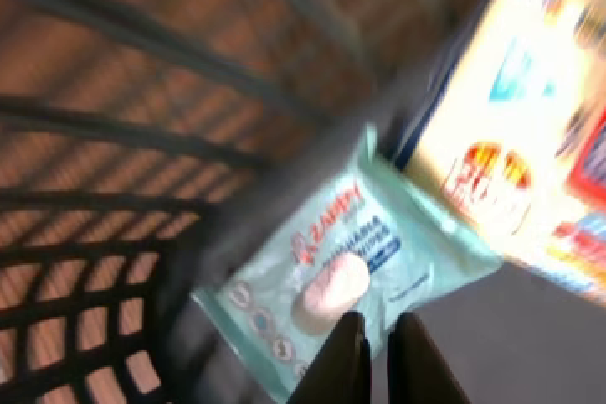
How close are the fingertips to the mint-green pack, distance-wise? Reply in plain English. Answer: It measures 0.138 m.
